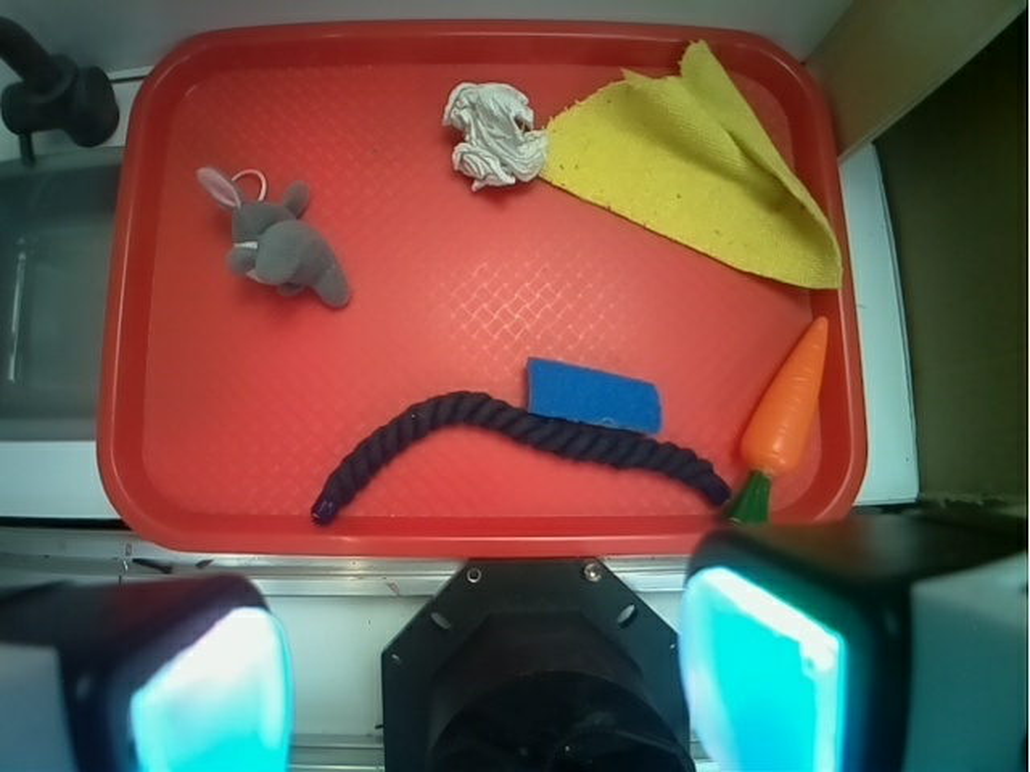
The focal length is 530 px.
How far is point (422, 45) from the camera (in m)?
0.303
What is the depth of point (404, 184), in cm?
30.1
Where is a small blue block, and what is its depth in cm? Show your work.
Position in the image: (594, 394)
Opposite edges: (527, 385), (662, 408)
Span in the image = √((662 - 527)² + (408 - 385)²) = 137 px
Physical span ≈ 7.1 cm
Depth = focal length · physical span / span in the image = 530 · 7.1 / 137 = 27.5 cm
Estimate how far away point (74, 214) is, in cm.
30.1
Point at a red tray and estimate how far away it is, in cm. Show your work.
Position in the image: (147, 290)
Opposite edges: (110, 289), (850, 289)
Span in the image = 850 - 110 = 740 px
Physical span ≈ 41.4 cm
Depth = focal length · physical span / span in the image = 530 · 41.4 / 740 = 29.7 cm
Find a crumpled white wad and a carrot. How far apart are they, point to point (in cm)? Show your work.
Crumpled white wad: pixel (491, 132), depth ≈ 27.6 cm
Carrot: pixel (787, 415), depth ≈ 27.5 cm
Offset across the image ≈ 21.6 cm
Depth offset = 27.6 - 27.5 = 0.1 cm
Distance = √(offset across the image² + depth offset²) = √(21.6² + 0.1²) = 21.6 cm
